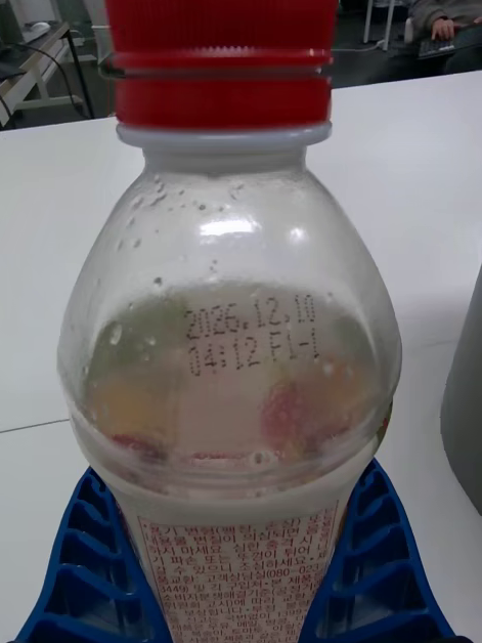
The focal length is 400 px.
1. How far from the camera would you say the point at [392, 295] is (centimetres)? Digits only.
31.4
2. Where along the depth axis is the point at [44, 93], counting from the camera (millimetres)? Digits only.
2360
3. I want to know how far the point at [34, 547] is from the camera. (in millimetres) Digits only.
196
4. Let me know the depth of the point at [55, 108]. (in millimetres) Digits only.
2420
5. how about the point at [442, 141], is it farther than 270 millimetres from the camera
Yes
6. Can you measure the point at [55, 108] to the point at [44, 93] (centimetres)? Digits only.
9.0
